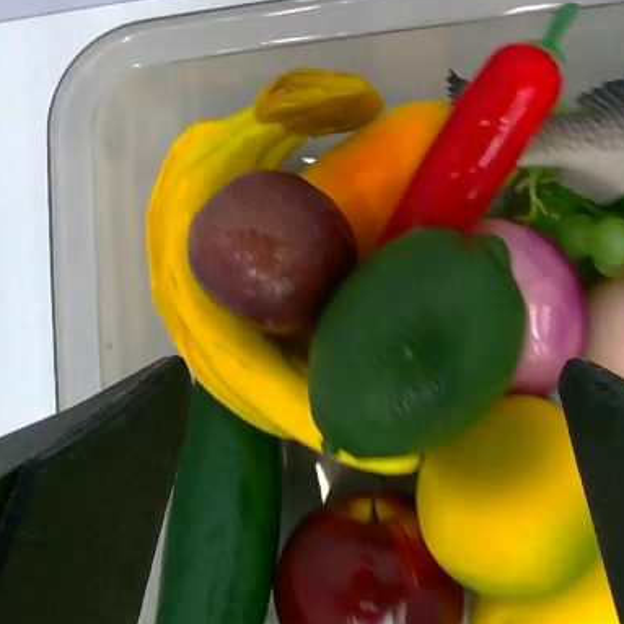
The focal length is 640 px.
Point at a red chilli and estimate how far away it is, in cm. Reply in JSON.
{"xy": [476, 144], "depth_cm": 23.3}
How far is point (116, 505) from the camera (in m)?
0.108
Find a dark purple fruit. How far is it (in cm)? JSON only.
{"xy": [269, 250], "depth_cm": 21.6}
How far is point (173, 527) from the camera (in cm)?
26.2
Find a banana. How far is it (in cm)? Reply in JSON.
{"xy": [191, 323], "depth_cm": 24.8}
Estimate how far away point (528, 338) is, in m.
0.244
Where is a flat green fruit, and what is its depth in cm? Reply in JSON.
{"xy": [416, 339], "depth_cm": 19.4}
